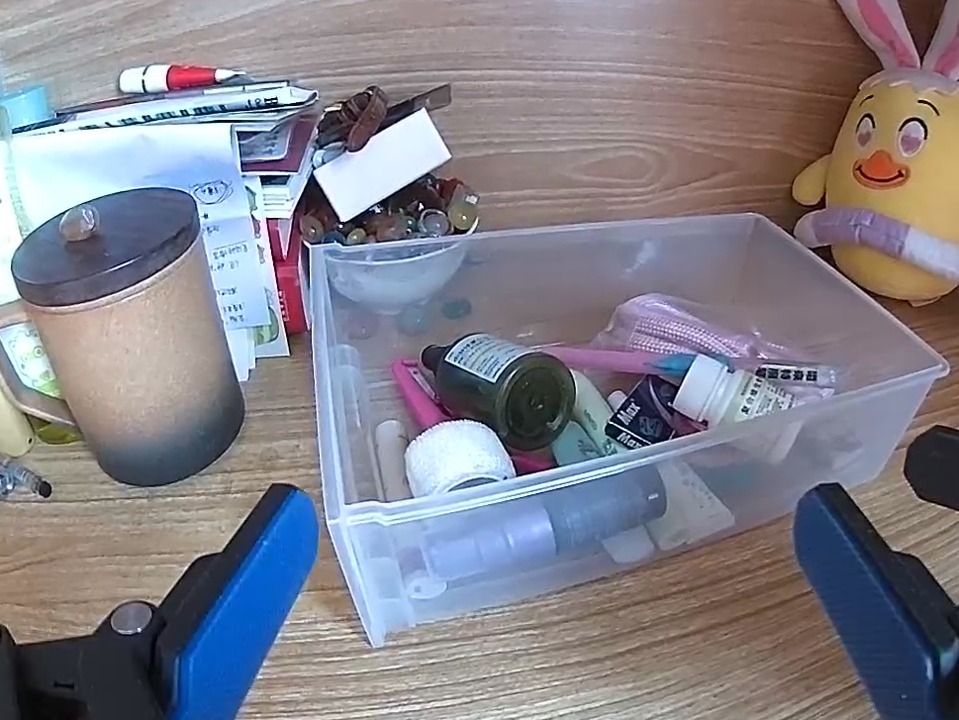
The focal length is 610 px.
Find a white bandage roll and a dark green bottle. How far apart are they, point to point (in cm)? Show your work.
White bandage roll: at (459, 460), depth ≈ 20.6 cm
Dark green bottle: at (509, 380), depth ≈ 23.7 cm
Offset across the image ≈ 2.9 cm
Depth offset = 23.7 - 20.6 = 3.1 cm
Total distance = √(offset across the image² + depth offset²) = √(2.9² + 3.1²) = 4.2 cm
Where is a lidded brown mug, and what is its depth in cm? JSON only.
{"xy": [128, 336], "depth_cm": 18.9}
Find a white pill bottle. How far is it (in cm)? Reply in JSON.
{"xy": [731, 390], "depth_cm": 23.0}
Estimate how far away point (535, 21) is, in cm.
36.6
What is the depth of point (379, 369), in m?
0.314
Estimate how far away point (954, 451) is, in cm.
11.4
